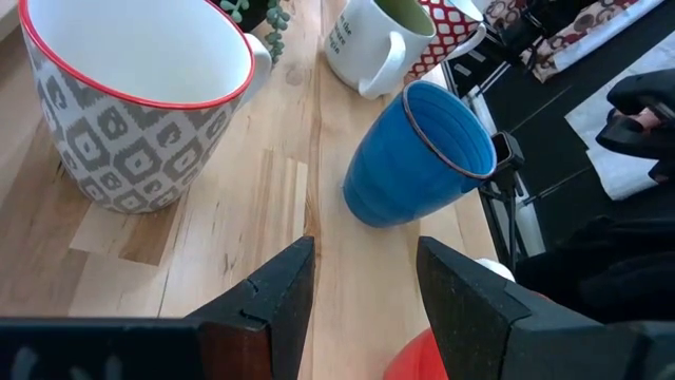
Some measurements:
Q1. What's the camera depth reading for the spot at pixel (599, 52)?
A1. 1.93 meters.

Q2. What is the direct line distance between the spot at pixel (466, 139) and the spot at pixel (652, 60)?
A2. 2.12 meters.

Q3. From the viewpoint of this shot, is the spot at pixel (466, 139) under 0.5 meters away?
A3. Yep.

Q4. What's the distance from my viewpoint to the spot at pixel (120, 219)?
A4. 0.20 meters.

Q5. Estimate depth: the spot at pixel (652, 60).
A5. 1.68 meters.

